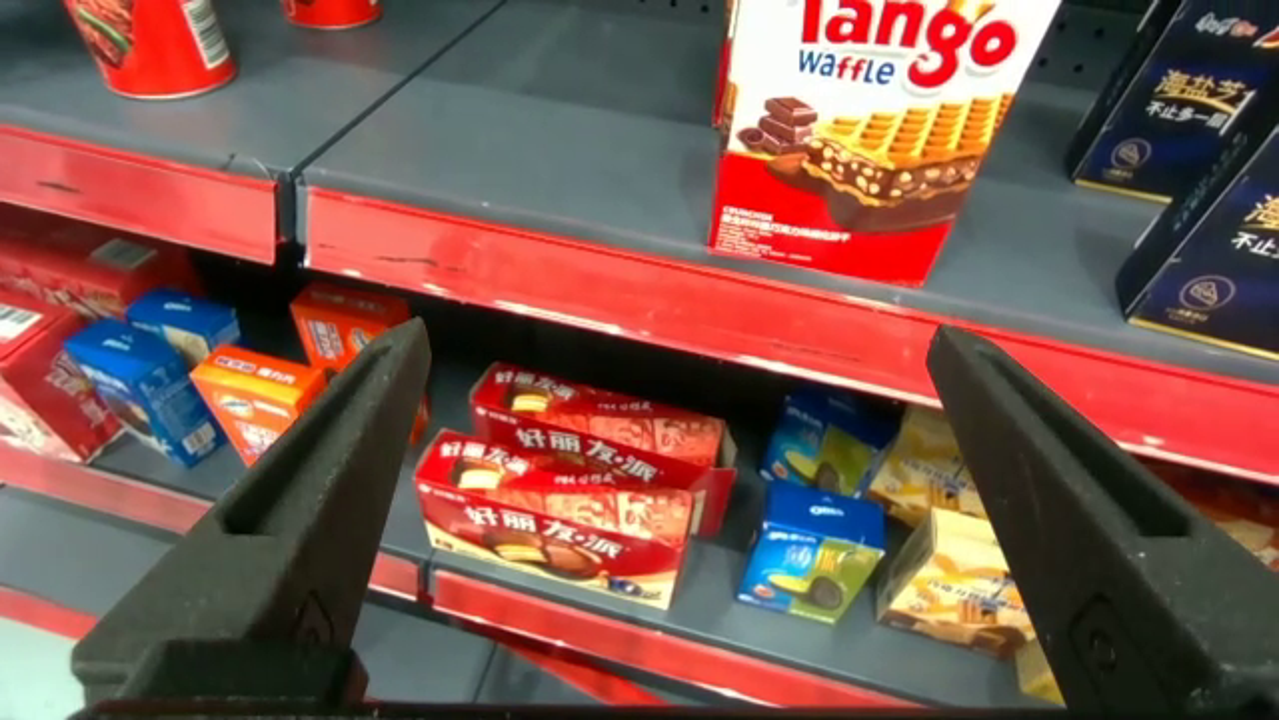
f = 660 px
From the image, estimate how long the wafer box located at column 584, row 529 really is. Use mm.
Probably 229 mm.
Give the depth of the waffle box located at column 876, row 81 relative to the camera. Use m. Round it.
Looks like 0.23 m.
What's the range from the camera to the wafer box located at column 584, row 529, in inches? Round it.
21 in from the camera.
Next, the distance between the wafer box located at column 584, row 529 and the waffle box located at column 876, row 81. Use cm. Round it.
approx 41 cm
